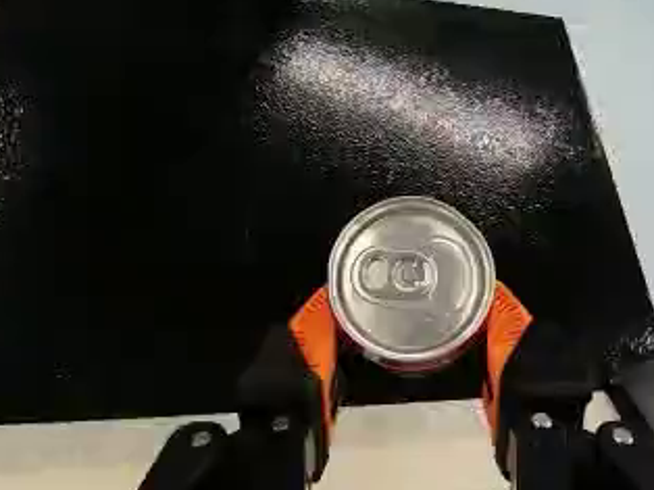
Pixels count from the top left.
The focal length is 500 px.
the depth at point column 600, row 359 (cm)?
30.1 cm

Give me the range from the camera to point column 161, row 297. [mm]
306 mm

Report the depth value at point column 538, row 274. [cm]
32.6 cm

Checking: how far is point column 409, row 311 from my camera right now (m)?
0.168 m

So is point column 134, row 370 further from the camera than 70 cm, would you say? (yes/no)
No

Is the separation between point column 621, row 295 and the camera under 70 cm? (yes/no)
Yes

